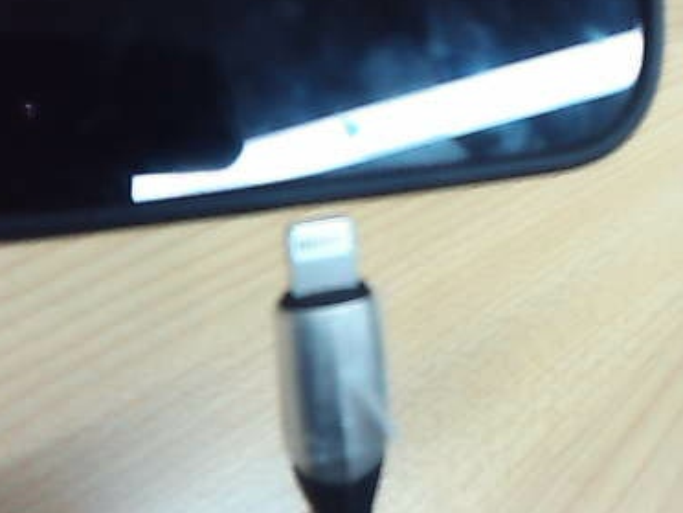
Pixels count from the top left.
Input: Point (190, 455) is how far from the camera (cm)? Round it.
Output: 16cm
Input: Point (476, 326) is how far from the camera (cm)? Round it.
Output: 20cm
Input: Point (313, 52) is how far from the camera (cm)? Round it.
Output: 7cm
